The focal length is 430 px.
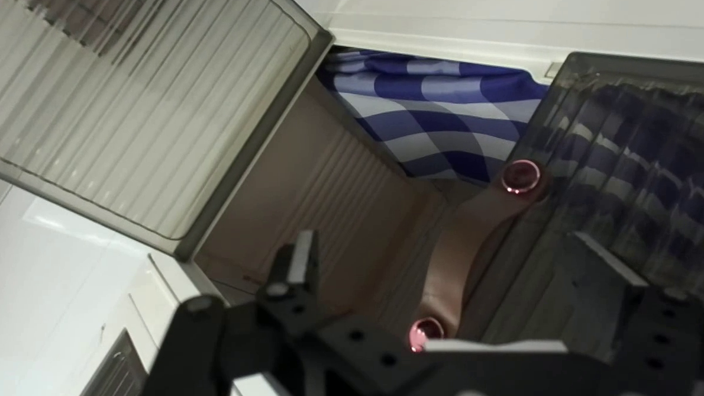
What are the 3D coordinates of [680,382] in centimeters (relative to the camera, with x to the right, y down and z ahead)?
(6.0, 3.4, 8.0)

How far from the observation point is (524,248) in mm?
172

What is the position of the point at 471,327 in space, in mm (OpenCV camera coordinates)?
(46, 50, 167)

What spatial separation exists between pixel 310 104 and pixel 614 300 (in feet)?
0.992

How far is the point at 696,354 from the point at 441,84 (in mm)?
219

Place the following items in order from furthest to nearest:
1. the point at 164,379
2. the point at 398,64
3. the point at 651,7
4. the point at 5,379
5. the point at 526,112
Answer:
the point at 5,379 → the point at 398,64 → the point at 526,112 → the point at 651,7 → the point at 164,379

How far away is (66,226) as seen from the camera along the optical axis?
1264 millimetres

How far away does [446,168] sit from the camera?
0.445m

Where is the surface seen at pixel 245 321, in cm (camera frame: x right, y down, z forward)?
(-2.7, 3.1, 11.1)

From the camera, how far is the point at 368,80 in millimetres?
326

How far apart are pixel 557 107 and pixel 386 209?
31.2cm

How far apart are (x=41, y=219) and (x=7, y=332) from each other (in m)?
0.364

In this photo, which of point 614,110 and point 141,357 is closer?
point 614,110

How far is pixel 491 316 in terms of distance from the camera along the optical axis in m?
0.167

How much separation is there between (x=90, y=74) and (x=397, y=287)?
15.01 inches

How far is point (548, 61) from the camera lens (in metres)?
0.198

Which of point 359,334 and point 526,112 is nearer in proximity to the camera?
point 359,334

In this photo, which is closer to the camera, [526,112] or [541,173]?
[541,173]

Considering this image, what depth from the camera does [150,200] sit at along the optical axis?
0.300 m

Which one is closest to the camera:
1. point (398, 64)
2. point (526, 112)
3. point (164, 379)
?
point (164, 379)

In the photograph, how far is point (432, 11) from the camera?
250 millimetres

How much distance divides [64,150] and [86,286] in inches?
37.17

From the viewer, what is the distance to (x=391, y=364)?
8.4cm
